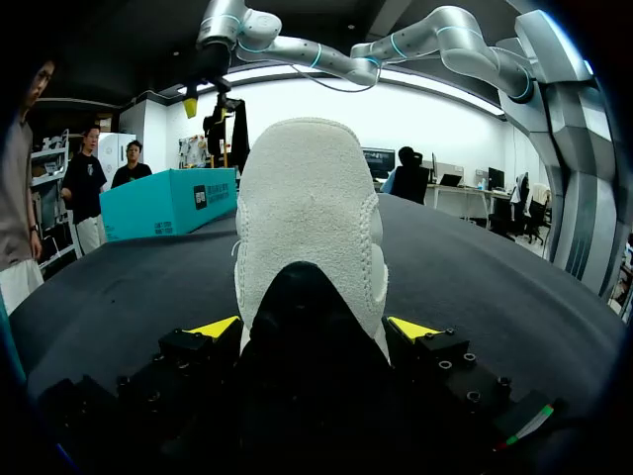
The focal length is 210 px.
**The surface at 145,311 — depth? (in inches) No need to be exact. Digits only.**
5

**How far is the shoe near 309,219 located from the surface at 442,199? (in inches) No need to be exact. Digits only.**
153

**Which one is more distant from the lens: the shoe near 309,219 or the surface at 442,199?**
surface at 442,199

